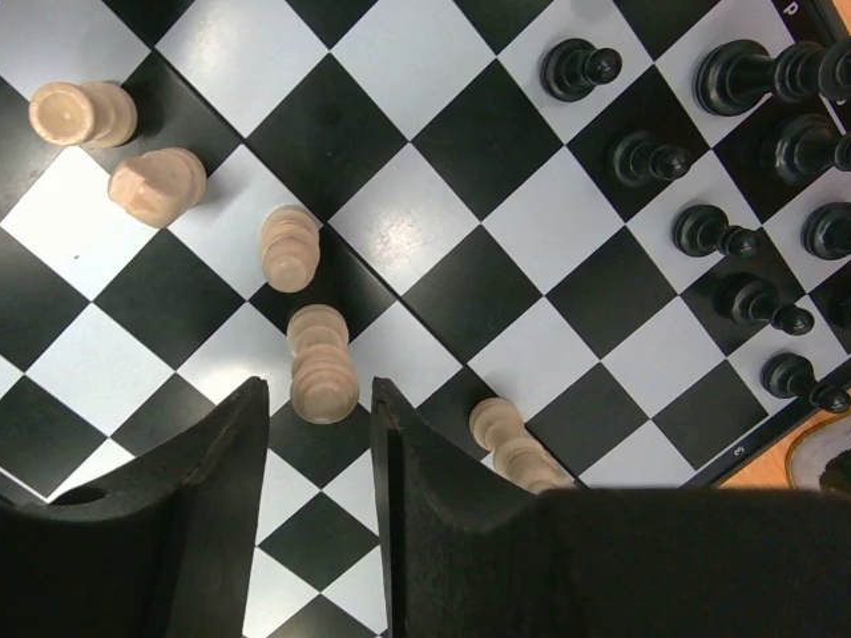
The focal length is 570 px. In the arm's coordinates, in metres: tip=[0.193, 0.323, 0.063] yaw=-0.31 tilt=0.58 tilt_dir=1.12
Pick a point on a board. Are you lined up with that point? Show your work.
Board: pixel (31, 331)
Going straight down, the gripper lands at: (318, 390)
Offset right in the picture: about -0.082 m
Offset up in the picture: about 0.009 m
Picture right, in the arm's axes = (cos(yaw), sin(yaw)) = (cos(-0.31), sin(-0.31)) = (0.952, -0.305)
Picture up, in the arm's axes = (-sin(yaw), cos(yaw)) = (0.305, 0.952)
Move = offset right * picture right + offset up * picture up = -0.082 * (0.952, -0.305) + 0.009 * (0.305, 0.952) = (-0.075, 0.034) m
Target = tip + move = (0.193, 0.323) + (-0.075, 0.034) = (0.118, 0.357) m
Length of the move = sqrt((-0.075)^2 + 0.034^2) = 0.082 m
Lined up (within 0.02 m)? 0.082 >= 0.02, so no
